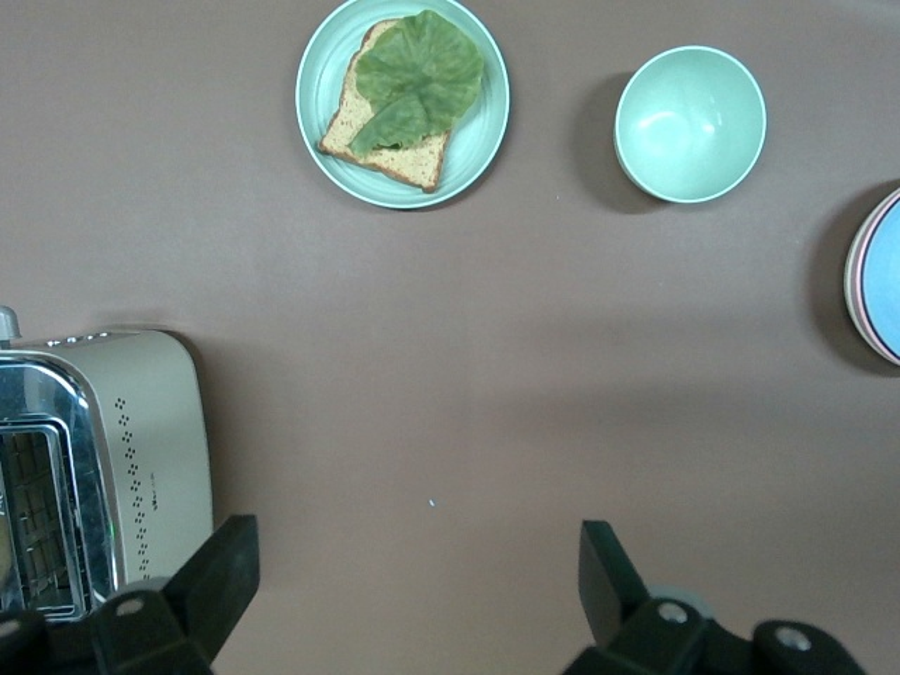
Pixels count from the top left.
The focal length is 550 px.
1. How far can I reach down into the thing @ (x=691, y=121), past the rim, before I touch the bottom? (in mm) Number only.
47
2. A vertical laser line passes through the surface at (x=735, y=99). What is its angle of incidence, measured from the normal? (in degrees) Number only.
64
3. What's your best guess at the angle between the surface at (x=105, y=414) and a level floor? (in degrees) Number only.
83
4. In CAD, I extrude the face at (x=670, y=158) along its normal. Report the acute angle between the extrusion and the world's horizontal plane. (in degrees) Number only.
80
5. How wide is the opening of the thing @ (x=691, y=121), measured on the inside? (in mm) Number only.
126
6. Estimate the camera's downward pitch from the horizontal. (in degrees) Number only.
84
